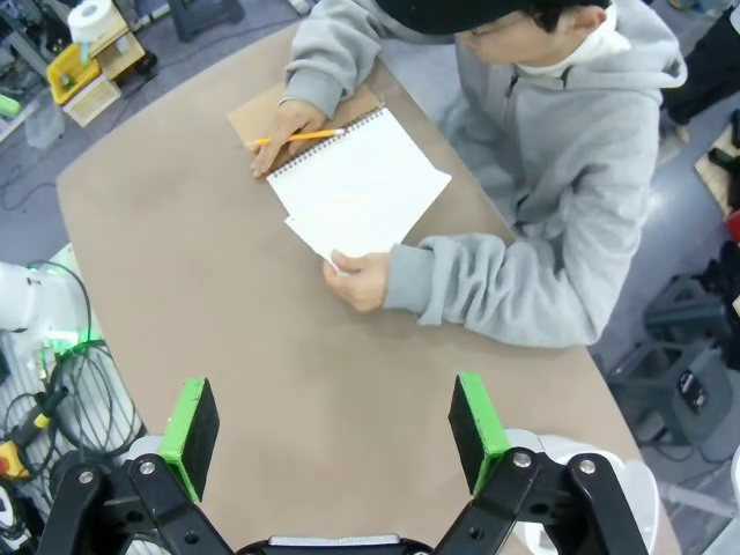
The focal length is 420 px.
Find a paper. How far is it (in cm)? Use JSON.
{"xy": [355, 193], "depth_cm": 58.1}
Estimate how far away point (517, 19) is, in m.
0.32
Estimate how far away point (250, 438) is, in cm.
52.4
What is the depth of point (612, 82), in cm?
40.7
